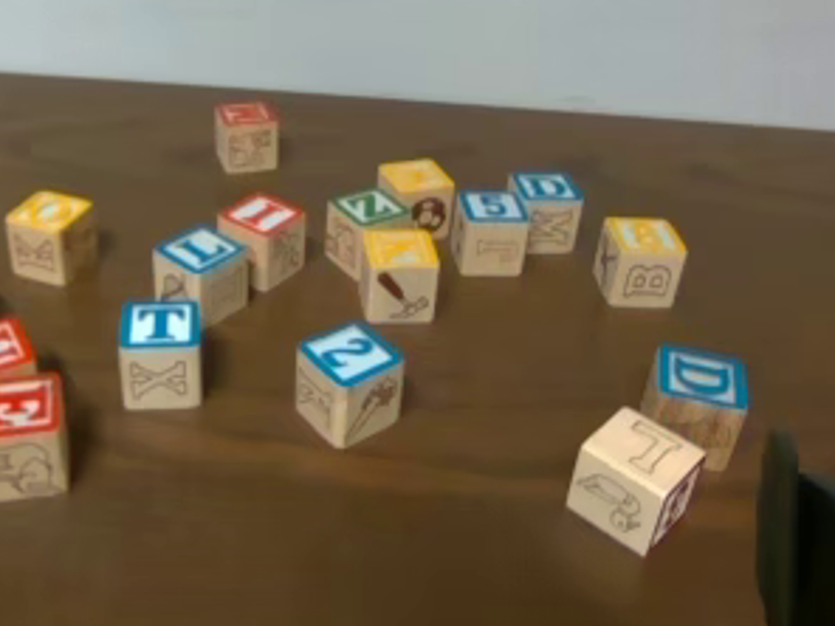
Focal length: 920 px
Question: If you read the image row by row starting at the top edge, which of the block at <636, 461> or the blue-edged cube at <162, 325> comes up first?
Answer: the blue-edged cube

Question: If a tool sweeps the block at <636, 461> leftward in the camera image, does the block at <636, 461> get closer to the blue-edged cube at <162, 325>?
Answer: yes

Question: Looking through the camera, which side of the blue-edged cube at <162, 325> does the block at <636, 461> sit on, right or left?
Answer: right

